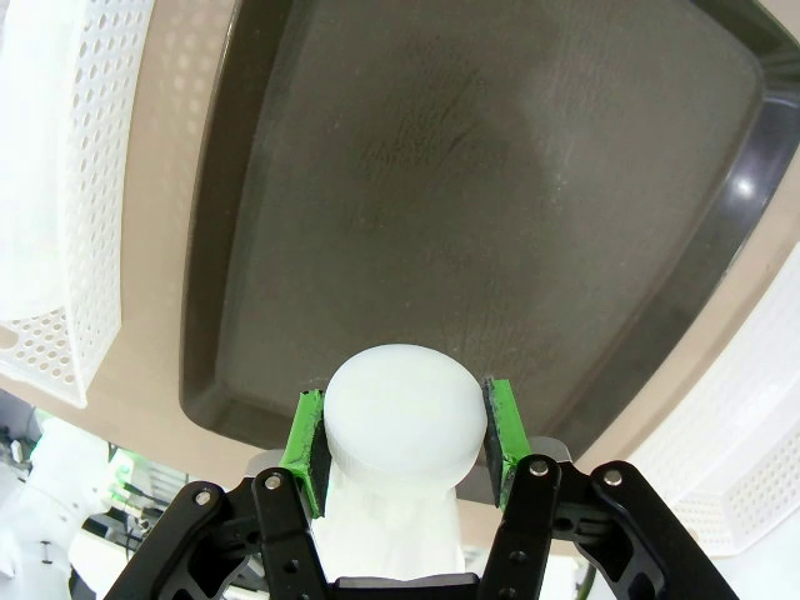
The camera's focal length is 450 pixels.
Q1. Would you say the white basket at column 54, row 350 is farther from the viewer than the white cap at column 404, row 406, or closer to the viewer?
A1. Farther

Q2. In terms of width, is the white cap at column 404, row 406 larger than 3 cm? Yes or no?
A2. Yes

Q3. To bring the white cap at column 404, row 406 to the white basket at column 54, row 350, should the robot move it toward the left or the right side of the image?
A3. Left

